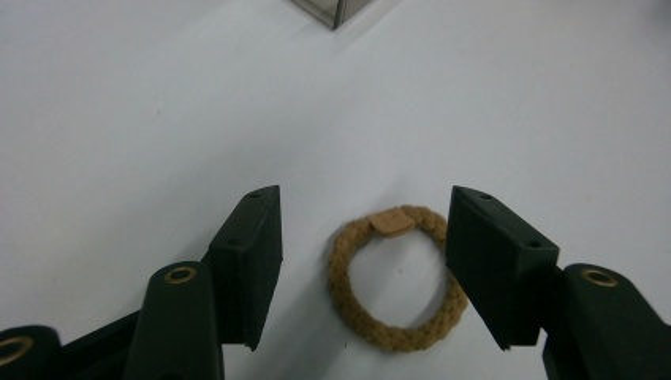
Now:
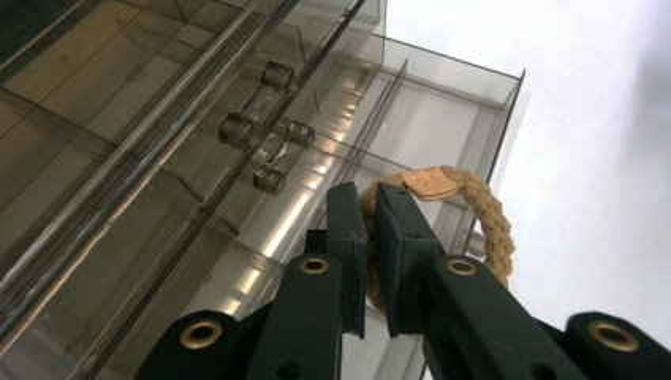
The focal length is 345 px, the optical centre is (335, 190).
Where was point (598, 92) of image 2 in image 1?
out of view
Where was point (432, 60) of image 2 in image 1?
out of view
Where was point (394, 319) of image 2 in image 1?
on the gripper
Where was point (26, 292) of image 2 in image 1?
out of view
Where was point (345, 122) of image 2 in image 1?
out of view
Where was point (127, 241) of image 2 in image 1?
out of view
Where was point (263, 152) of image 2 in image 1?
out of view
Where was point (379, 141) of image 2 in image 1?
out of view
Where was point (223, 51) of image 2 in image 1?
out of view
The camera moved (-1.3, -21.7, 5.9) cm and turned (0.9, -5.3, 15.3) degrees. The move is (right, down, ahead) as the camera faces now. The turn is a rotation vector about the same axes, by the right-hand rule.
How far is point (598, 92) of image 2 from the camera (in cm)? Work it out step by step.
Match in image 1: out of view, so can't triangulate
Estimated depth ≈ 21.6 cm
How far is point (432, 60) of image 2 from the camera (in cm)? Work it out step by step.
Match in image 1: out of view, so can't triangulate
Estimated depth ≈ 23.6 cm
